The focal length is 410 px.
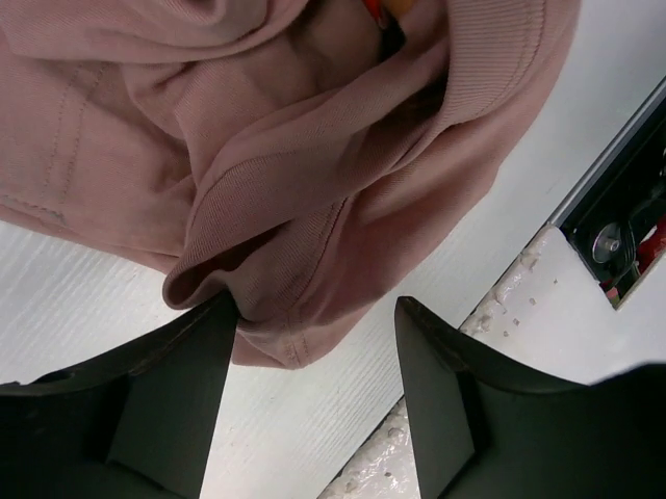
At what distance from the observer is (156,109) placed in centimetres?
14.6

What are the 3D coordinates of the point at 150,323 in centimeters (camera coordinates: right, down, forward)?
(-7.8, 3.0, 17.8)

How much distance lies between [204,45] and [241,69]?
0.060 ft

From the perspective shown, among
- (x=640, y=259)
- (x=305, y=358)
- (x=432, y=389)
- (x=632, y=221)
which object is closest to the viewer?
(x=432, y=389)

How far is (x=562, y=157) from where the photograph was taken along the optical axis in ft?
0.788

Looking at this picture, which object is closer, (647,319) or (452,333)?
(452,333)

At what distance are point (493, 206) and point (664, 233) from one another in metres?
0.179

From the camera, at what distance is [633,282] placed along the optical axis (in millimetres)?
317

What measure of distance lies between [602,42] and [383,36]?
0.148 m

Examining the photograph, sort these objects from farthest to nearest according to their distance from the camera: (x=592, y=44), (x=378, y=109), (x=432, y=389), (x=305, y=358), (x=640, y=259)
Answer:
(x=640, y=259), (x=592, y=44), (x=305, y=358), (x=378, y=109), (x=432, y=389)

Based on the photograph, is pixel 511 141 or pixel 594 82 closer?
pixel 511 141

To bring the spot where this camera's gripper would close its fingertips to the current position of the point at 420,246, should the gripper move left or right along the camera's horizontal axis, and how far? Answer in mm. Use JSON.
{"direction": "right", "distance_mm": 39}

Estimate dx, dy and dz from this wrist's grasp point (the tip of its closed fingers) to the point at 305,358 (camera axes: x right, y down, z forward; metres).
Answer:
(-0.003, 0.021, 0.003)

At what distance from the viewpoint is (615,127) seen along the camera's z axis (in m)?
0.249

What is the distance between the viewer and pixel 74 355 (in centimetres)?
17.0

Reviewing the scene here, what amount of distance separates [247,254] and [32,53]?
9.2cm

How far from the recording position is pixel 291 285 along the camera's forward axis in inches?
5.45

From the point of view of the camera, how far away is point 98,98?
14.0 cm

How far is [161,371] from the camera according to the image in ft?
0.282

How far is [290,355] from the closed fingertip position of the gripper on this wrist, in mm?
21

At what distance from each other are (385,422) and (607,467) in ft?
0.788

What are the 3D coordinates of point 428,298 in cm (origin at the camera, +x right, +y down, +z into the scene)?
(5.8, 2.5, 23.8)

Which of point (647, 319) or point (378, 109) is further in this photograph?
point (647, 319)

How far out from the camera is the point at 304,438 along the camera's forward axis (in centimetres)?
24.0

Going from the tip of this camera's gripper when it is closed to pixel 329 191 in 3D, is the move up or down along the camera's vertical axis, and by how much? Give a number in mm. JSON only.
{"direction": "up", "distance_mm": 38}

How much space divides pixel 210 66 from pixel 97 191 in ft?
0.197

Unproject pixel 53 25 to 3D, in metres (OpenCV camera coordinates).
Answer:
(-0.083, -0.069, 0.121)
